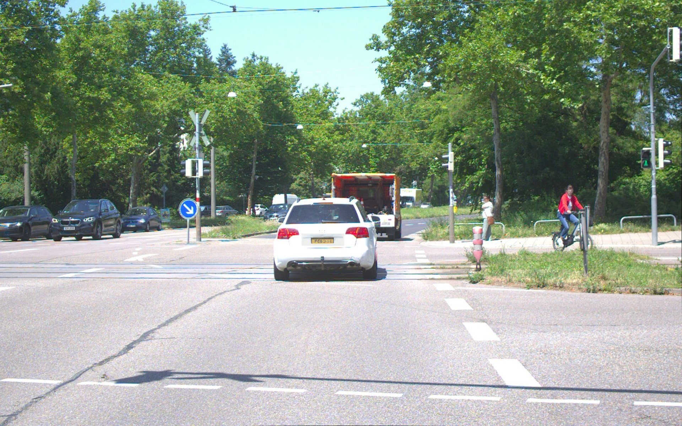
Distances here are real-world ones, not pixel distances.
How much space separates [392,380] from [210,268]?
619 inches

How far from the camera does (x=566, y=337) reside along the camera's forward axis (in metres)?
12.2

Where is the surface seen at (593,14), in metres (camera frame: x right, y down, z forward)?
(8.59, -6.52, 41.08)

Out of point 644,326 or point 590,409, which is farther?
point 644,326

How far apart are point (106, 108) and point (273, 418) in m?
63.1

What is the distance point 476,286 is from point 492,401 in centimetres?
1016

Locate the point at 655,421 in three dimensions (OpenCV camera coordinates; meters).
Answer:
(2.04, 1.36, 7.83)

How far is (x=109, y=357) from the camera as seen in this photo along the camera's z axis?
11.0 meters

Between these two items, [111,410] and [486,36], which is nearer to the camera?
[111,410]

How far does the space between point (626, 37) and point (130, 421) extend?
34827 millimetres

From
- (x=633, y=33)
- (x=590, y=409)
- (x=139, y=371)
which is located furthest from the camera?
(x=633, y=33)

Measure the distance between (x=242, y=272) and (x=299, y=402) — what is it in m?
15.3

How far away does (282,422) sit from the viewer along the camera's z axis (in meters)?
7.95

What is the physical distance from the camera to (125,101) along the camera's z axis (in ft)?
221

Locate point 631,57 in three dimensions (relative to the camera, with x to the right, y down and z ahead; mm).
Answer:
(10311, -5304, 42943)

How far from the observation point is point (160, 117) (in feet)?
259

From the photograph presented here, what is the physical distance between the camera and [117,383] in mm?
9603

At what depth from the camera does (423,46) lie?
51508 millimetres

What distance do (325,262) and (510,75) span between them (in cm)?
2549

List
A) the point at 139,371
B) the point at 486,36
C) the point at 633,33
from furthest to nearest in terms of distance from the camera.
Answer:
the point at 486,36 > the point at 633,33 > the point at 139,371

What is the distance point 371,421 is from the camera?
795 cm

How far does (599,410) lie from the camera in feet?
27.0

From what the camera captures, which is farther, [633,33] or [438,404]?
[633,33]
